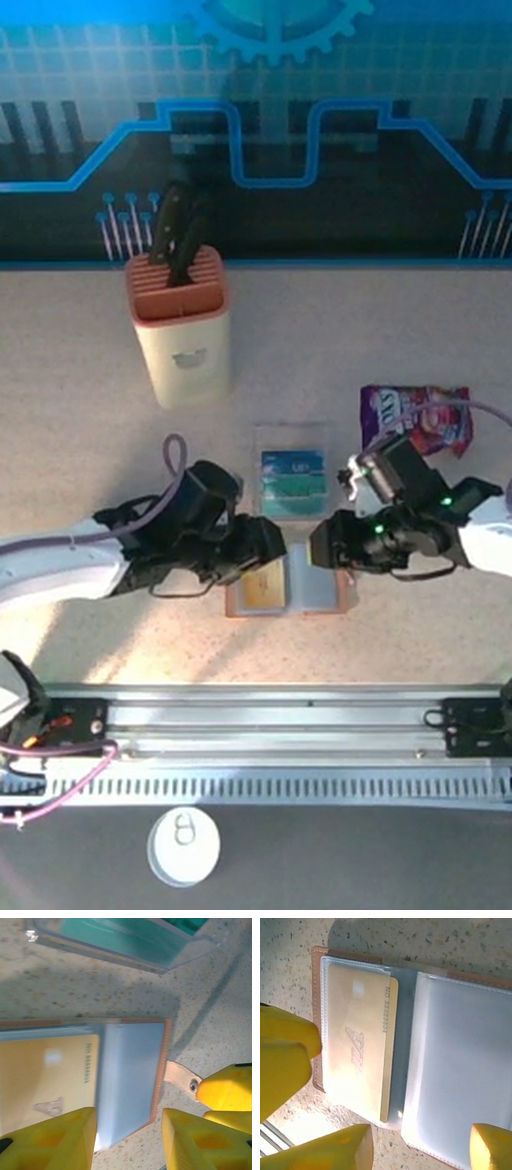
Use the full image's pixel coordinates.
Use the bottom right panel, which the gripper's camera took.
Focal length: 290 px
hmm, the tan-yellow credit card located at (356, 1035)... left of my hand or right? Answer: Left
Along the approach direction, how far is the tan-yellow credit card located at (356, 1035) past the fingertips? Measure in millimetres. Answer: 82 mm
